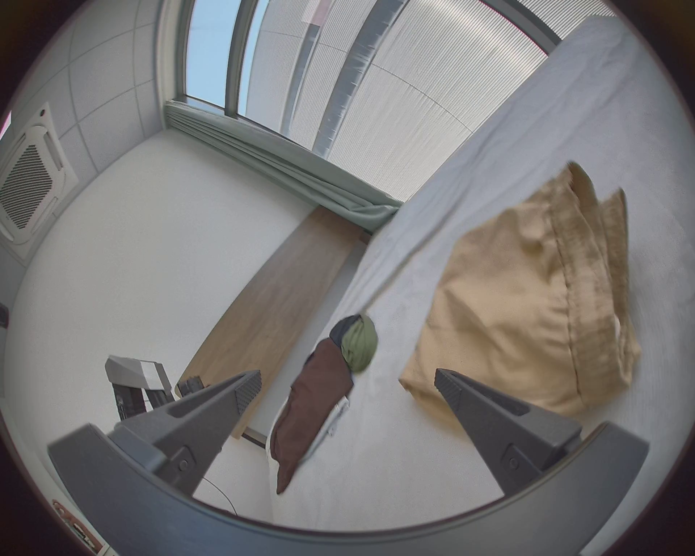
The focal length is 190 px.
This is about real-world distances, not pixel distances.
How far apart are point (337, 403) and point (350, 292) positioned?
59.5 centimetres

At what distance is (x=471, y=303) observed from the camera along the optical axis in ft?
0.543

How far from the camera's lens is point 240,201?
1.157 meters

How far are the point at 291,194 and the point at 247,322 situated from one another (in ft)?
3.217

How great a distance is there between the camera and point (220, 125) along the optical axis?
1017 millimetres

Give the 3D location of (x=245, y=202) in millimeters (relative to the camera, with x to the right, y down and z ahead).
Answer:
(-709, -532, 1170)

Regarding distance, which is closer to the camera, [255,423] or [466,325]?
[466,325]

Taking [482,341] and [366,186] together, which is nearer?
[482,341]

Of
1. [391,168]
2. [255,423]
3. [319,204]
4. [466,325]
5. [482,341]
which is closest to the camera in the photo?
[482,341]

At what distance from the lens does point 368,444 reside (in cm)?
22.2

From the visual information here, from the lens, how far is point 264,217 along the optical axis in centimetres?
117.9

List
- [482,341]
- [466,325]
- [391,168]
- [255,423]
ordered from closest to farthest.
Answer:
1. [482,341]
2. [466,325]
3. [255,423]
4. [391,168]

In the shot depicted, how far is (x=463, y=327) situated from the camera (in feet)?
0.549

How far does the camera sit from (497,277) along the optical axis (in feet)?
0.532

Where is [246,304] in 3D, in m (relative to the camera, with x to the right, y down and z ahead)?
(-0.528, 0.134, 0.911)

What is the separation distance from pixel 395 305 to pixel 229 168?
64.14 inches

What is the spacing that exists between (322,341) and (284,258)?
673 millimetres

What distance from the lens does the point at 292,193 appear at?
132.8 centimetres

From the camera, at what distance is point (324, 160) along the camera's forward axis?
1.067 meters

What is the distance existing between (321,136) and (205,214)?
0.919 m

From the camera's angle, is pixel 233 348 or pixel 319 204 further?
pixel 319 204

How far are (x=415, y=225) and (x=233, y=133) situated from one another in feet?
4.819

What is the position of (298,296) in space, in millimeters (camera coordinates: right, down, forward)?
(-269, 100, 1026)
